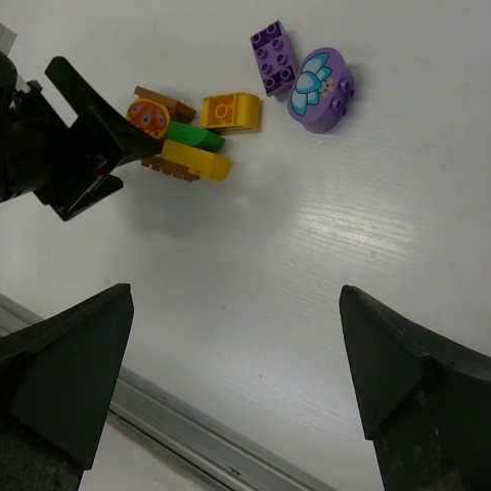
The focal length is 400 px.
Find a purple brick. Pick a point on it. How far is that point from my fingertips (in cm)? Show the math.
Where the fingertips would meet: at (234, 294), depth ~ 14.9 cm
Purple brick: at (276, 60), depth ~ 35.4 cm
Forward = object depth - fingertip depth = 35.4 - 14.9 = 20.5 cm
Right of the fingertips ~ 2.9 cm
Down from the fingertips ~ -18.0 cm
Total distance = sqrt(forward**2 + right**2 + down**2) = sqrt(20.5**2 + 2.9**2 + (-18.0)**2) = 27.4 cm
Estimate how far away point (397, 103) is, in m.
0.32
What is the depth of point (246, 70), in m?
0.39
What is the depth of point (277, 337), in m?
0.36
